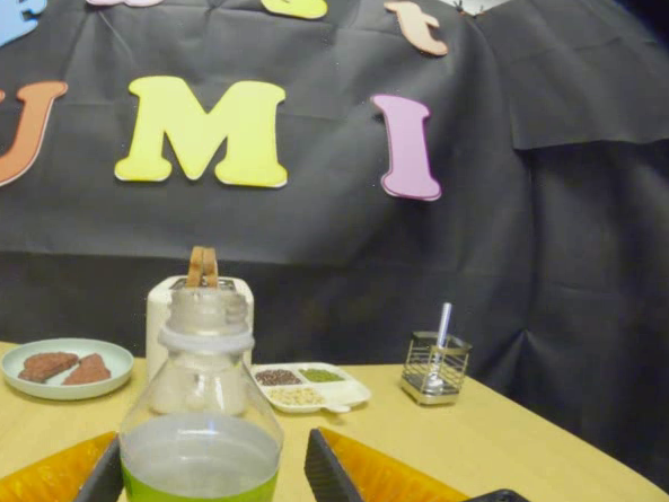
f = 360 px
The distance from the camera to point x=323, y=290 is 0.720 m.
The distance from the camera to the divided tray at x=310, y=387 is 0.479 m.
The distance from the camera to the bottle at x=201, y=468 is 0.090 m.
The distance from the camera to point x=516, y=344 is 0.922 m.
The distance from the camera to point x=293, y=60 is 0.766 m.
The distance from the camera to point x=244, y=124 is 0.703 m.
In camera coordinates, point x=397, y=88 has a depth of 0.843 m.
